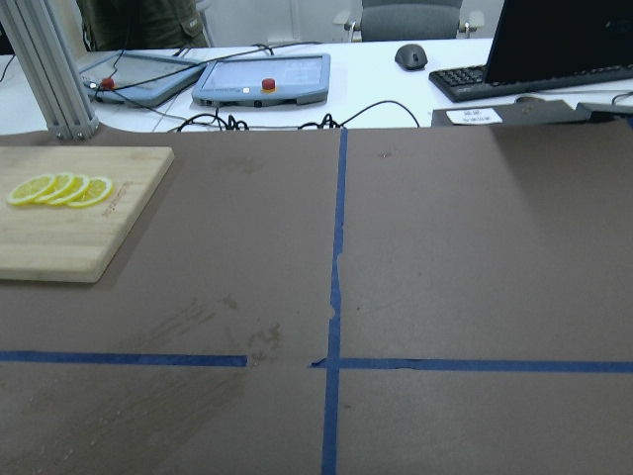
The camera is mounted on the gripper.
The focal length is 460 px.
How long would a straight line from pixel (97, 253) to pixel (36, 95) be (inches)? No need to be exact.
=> Roughly 13 in.
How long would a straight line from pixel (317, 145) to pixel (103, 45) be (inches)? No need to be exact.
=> Roughly 51 in.
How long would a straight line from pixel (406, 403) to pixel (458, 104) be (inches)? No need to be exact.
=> Roughly 30 in.
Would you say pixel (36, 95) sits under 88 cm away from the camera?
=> Yes.
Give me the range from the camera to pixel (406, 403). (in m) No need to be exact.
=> Roughly 0.34 m.
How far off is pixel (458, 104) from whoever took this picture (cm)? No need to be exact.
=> Roughly 94 cm.
